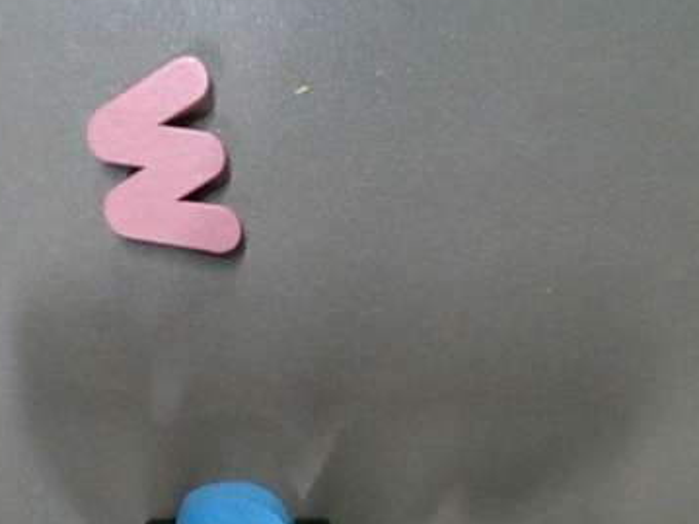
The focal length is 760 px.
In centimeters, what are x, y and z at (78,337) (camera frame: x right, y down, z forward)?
(-5.4, 1.5, 14.7)

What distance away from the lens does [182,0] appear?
14.0 centimetres

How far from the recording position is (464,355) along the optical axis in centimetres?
15.4

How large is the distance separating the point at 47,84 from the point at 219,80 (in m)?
0.033

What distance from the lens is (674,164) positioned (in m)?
0.152

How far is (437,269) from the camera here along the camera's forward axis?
0.495ft

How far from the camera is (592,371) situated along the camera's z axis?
15.6 centimetres

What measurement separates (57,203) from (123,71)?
29 millimetres

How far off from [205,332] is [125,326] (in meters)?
0.016

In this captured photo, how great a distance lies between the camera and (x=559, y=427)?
0.516 ft

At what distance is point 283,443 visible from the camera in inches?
6.03

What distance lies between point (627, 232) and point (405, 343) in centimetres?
4.9

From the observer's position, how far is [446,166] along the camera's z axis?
0.487 feet

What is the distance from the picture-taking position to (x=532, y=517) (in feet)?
0.523

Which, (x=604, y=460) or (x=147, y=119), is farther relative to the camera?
(x=604, y=460)

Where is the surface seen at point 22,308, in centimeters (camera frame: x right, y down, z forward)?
(-6.5, 0.9, 14.5)

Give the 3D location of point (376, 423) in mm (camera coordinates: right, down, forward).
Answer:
(5, 33, 154)

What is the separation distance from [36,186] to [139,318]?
0.107ft

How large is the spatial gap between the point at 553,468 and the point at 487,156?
66mm
